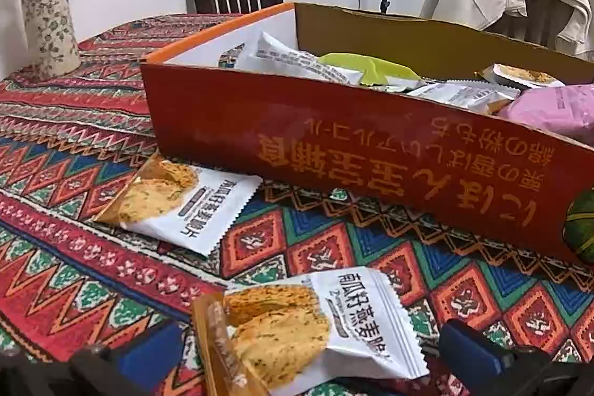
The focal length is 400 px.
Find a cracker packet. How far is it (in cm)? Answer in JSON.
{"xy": [274, 340], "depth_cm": 13.4}
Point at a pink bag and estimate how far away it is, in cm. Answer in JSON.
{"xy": [589, 113], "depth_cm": 14.9}
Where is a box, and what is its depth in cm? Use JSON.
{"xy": [491, 177], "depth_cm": 17.3}
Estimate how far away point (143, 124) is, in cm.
30.5
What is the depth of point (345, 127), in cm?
18.9
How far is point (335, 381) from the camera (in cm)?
14.2
